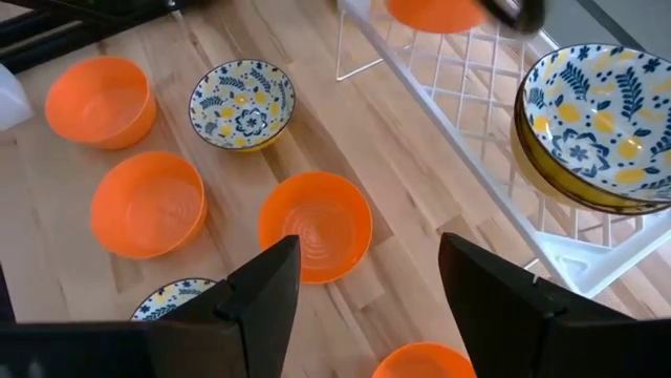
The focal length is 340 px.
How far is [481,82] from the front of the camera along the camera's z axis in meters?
0.475

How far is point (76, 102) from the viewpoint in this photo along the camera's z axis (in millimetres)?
438

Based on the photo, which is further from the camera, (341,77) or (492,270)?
(341,77)

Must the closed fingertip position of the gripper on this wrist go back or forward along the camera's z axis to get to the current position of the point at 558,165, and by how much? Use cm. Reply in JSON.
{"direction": "forward", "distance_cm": 9.5}

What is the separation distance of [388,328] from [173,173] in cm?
30.8

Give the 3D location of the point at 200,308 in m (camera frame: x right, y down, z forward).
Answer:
(-0.026, 0.021, 0.062)

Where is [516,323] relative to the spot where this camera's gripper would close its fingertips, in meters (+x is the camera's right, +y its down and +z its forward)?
(0.024, 0.008, -0.043)

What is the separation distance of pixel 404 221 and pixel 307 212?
4.56 inches

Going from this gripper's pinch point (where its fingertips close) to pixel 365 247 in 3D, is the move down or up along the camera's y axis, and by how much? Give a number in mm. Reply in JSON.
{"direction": "down", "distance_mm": 41}

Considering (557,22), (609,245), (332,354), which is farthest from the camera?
(557,22)

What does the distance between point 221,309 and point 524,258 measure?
0.412 m

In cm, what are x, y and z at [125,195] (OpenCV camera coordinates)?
(-25.7, 0.6, 39.7)

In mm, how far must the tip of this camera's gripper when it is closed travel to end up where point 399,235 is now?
302

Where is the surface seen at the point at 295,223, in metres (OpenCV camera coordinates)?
(-0.056, 0.038, 0.401)

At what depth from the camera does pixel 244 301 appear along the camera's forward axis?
0.209 feet

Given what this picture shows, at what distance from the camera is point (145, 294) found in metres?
0.379

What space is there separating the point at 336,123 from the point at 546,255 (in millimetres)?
294

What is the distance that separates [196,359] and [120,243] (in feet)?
1.312

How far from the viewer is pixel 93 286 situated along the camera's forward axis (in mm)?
382

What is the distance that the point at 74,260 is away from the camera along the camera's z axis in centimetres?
39.1

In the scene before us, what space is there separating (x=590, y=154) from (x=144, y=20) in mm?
591

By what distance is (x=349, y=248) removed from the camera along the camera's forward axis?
39.2 cm

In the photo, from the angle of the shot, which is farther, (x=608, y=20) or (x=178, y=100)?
(x=608, y=20)

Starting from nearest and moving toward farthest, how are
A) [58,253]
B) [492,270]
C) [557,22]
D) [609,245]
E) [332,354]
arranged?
[492,270]
[609,245]
[332,354]
[58,253]
[557,22]

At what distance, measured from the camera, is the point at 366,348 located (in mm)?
363

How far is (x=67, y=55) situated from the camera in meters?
0.487
